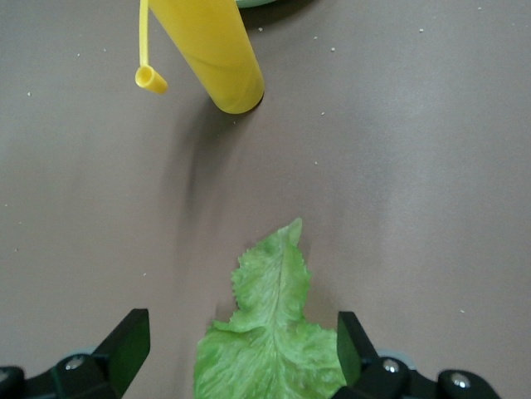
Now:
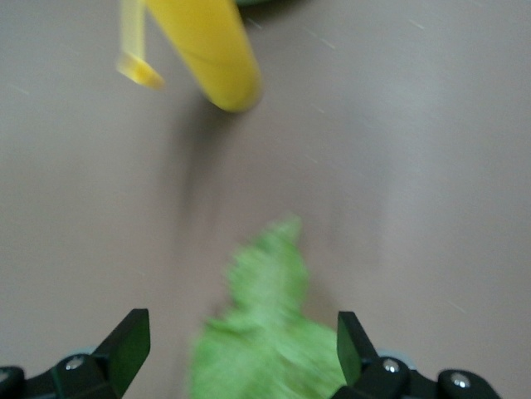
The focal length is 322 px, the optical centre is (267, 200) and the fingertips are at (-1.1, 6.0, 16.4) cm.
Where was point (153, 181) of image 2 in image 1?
[157, 183]
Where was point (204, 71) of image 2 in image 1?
[207, 74]
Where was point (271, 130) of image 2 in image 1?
[274, 133]
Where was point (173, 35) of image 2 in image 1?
[178, 40]
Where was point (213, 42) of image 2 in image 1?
[218, 49]
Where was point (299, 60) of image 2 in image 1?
[301, 63]
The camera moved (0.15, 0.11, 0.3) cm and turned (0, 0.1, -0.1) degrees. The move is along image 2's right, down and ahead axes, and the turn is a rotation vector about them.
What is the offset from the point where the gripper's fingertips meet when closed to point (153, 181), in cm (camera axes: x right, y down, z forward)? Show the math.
Match in image 1: (157, 183)
Lens distortion: small
Corrected for the turn = (157, 183) rotated by (0, -0.1, 0.1) degrees = (156, 183)
Shift in x = 156 − 153 = 3 px, too small to triangulate
Depth ≈ 27.7 cm
Right of the camera = (x − centre x) × depth ÷ focal length = (153 − 267) × 27.7 ÷ 322 = -9.8 cm
Down from the camera = (y − centre y) × depth ÷ focal length = (181 − 200) × 27.7 ÷ 322 = -1.6 cm
From the fingertips = (right, down, depth) − fingertips = (-9.8, -1.6, 27.7) − (-1.1, 6.0, 16.4) = (-8.7, -7.6, 11.3) cm
Between the fingers? no
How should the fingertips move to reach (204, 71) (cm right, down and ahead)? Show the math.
Match in image 1: (207, 74)
Lens distortion: small
Corrected for the turn = (207, 74) rotated by (0, -0.1, 0.1) degrees = (207, 74)
Shift in x = 207 − 204 = 3 px, too small to triangulate
Depth ≈ 21.4 cm
Right of the camera = (x − centre x) × depth ÷ focal length = (204 − 267) × 21.4 ÷ 322 = -4.2 cm
Down from the camera = (y − centre y) × depth ÷ focal length = (71 − 200) × 21.4 ÷ 322 = -8.6 cm
From the fingertips = (right, down, depth) − fingertips = (-4.2, -8.6, 21.4) − (-1.1, 6.0, 16.4) = (-3.1, -14.6, 5.0) cm
Between the fingers? no
